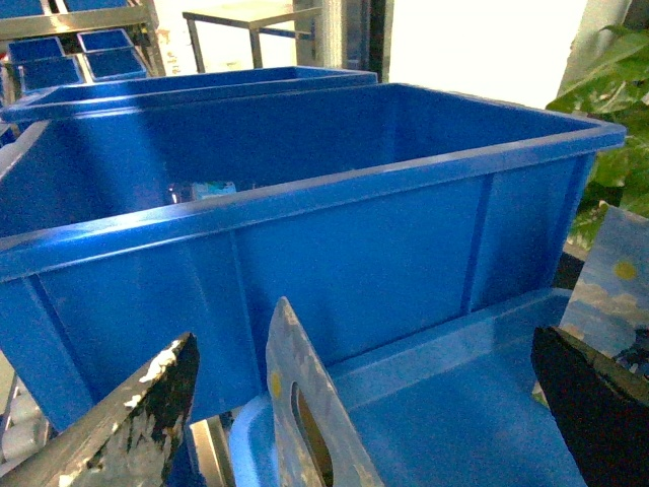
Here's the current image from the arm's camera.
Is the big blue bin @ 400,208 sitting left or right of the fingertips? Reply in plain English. Horizontally, the big blue bin @ 400,208 is offset from the gripper to the right.
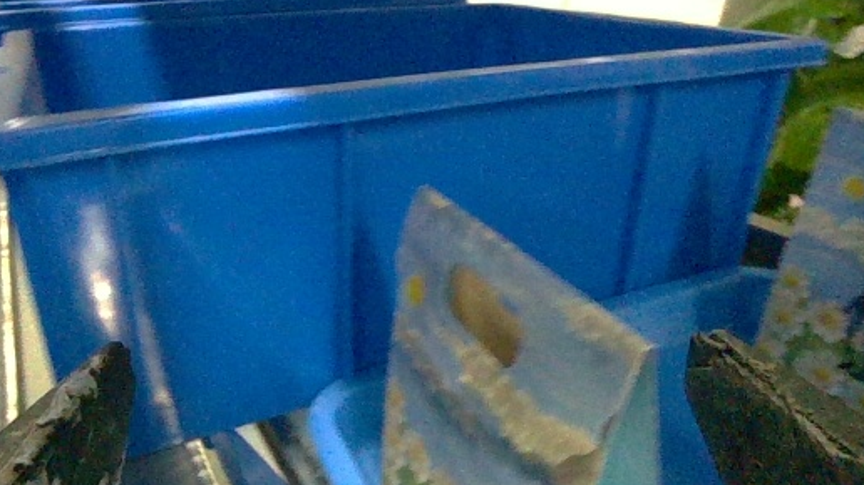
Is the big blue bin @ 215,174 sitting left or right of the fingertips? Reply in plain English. Horizontally, the big blue bin @ 215,174 is offset from the gripper to the left.
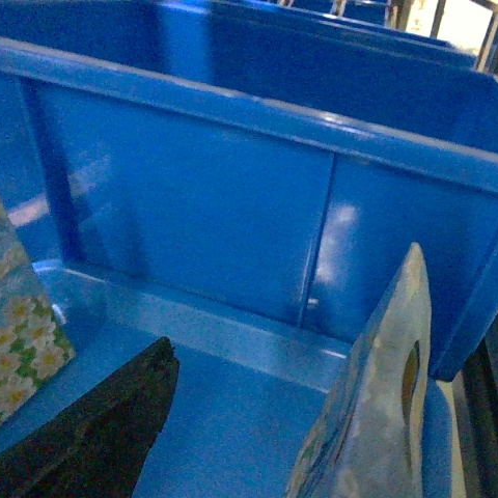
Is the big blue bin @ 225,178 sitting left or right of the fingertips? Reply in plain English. Horizontally, the big blue bin @ 225,178 is offset from the gripper to the left.
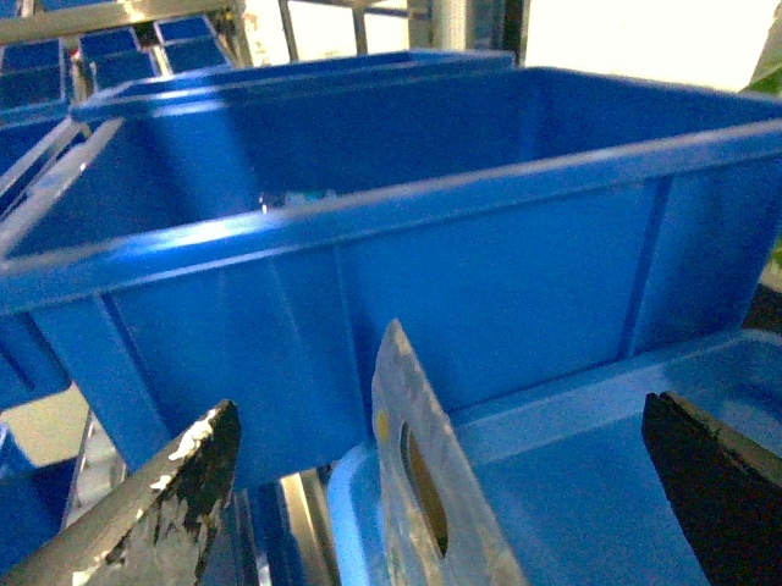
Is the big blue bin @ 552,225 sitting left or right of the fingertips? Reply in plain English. Horizontally, the big blue bin @ 552,225 is offset from the gripper to the right.
